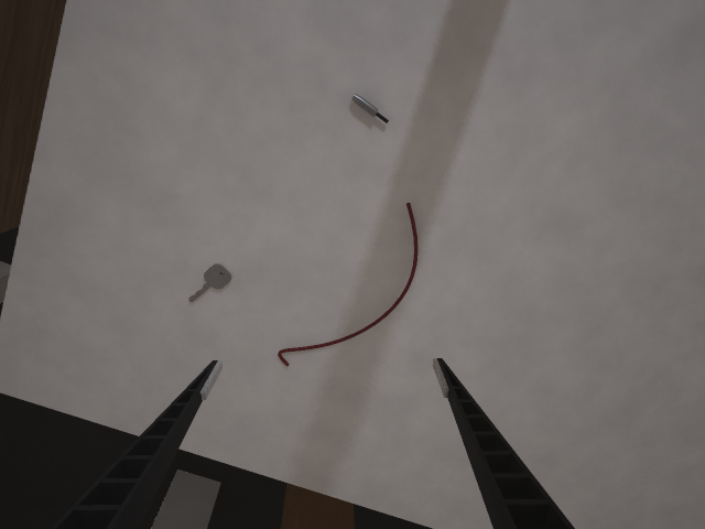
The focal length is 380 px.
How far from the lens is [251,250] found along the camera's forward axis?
416 millimetres

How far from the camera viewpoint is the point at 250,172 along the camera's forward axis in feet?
1.266

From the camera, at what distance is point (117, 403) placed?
483 millimetres

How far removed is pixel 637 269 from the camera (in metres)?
0.445

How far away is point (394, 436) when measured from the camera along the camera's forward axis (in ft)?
1.715

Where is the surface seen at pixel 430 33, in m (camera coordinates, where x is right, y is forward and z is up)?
(0.071, 0.348, 0.210)

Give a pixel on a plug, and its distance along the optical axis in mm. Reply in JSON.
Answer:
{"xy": [368, 107], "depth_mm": 361}

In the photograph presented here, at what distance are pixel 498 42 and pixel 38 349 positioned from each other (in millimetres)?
597

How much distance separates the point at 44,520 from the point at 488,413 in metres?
2.313

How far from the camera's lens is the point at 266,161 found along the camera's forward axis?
1.255ft

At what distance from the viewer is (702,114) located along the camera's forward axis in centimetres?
38.4

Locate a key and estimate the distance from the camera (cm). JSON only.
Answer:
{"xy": [214, 280], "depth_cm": 42.3}

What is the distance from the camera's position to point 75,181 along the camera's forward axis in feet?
1.252

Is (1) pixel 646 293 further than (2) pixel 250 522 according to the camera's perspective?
No

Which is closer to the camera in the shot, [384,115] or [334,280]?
[384,115]

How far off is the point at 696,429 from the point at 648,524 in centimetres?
19.6

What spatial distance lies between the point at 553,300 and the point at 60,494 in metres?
2.272

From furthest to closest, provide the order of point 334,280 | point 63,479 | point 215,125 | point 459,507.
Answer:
1. point 63,479
2. point 459,507
3. point 334,280
4. point 215,125

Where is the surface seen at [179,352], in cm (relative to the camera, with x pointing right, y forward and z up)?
(-20.8, 45.9, -10.5)
